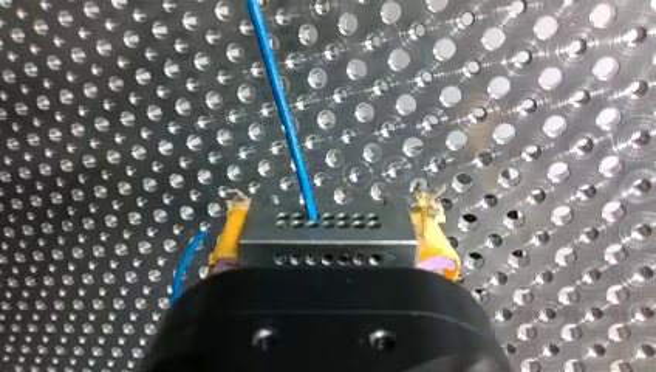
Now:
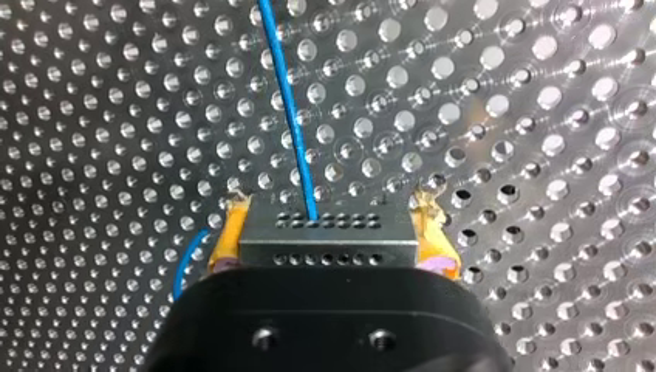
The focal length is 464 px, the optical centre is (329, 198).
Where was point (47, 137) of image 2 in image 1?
[46, 127]
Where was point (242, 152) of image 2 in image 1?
[242, 139]
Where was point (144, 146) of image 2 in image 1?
[144, 135]
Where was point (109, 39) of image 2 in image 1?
[109, 27]
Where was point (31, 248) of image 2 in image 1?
[30, 241]
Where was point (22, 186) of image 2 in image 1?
[21, 178]
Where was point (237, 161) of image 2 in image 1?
[238, 149]
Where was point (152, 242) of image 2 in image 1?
[151, 233]
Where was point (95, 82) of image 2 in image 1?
[95, 71]
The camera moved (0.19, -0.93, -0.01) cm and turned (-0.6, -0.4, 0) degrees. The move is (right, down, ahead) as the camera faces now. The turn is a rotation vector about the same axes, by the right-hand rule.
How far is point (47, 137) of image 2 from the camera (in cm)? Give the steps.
Same point in image 1: (46, 127)
Lens distortion: small
Without the rotation = (46, 127) rotated by (0.6, 0.4, 0) degrees = (50, 122)
Shift in y = 122 - 137 = -15 px
Pixels from centre = 122 - 198 = -76 px
Depth = (focal length * move down - pixels from centre * move ahead) / shift = (464 * (-0.93) - (-76) * (-0.01)) / (-15) = (-431.52 - 0.76) / (-15) = -432.28 / (-15) = 28.8 cm
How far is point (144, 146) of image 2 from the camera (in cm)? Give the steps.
Same point in image 1: (144, 135)
Lens distortion: small
Without the rotation = (144, 135) rotated by (0.6, 0.4, 0) degrees = (147, 130)
Shift in y = 130 - 146 = -16 px
Pixels from centre = 130 - 198 = -68 px
Depth = (focal length * move down - pixels from centre * move ahead) / shift = (464 * (-0.93) - (-68) * (-0.01)) / (-16) = (-431.52 - 0.68) / (-16) = -432.2 / (-16) = 27.0 cm
